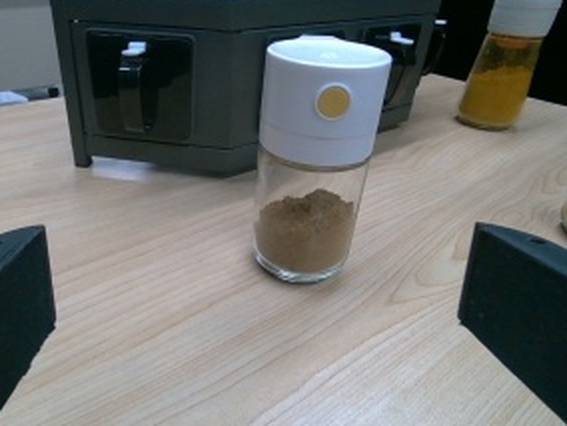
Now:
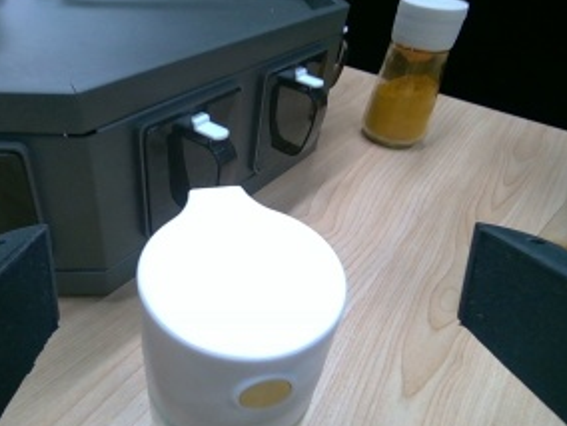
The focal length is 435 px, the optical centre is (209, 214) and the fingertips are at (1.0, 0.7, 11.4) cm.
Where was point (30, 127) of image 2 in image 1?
[198, 23]
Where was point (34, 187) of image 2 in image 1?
[194, 69]
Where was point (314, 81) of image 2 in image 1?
[406, 40]
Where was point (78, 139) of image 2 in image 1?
[227, 34]
